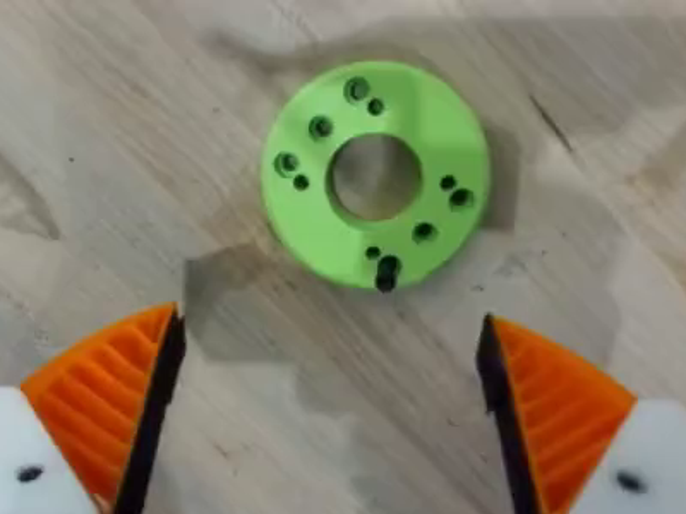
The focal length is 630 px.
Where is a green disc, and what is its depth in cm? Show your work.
Position in the image: (374, 96)
Edge pixels: (294, 254), (455, 93)
Size in pixels = sqrt((455 - 294)**2 + (254 - 93)**2) = 228 px
Real size ~ 8.7 cm
Depth = focal length * real size / size in pixels = 630 * 8.7 / 228 = 24.0 cm
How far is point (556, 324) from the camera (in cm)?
27.9
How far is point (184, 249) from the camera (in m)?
0.278
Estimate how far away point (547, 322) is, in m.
0.279
